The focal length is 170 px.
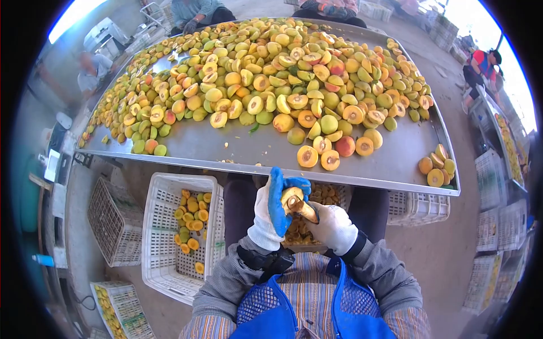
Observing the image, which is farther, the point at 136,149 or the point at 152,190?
the point at 152,190

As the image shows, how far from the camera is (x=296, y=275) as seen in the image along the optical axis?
31.3cm

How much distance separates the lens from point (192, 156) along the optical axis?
0.52m

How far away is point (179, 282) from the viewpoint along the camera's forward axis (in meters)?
0.62

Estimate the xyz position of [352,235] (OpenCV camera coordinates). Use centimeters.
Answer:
(14.4, 11.5, 29.5)

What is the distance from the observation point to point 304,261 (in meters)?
0.39

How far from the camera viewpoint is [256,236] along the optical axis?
280mm

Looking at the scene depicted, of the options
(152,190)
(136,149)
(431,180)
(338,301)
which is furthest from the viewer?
(152,190)

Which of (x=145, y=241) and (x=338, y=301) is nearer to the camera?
(x=338, y=301)

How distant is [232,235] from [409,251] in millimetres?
1001

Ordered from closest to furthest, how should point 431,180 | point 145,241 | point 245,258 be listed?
point 245,258, point 431,180, point 145,241

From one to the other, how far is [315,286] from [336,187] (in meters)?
0.51

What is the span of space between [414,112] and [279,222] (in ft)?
2.30

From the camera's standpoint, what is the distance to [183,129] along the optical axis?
577 mm

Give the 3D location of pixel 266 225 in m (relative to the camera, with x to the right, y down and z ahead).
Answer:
(-0.017, 0.081, 0.272)

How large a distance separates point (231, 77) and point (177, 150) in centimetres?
32.0

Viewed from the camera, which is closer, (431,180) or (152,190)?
(431,180)

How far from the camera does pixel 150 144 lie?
0.52 meters

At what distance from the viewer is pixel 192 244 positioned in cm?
77.3

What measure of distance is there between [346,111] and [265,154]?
280 millimetres

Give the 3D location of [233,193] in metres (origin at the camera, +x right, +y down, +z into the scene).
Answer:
(-0.122, 0.051, 0.477)

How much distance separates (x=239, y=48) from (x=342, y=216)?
715mm

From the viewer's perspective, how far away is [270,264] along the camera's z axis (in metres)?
0.29
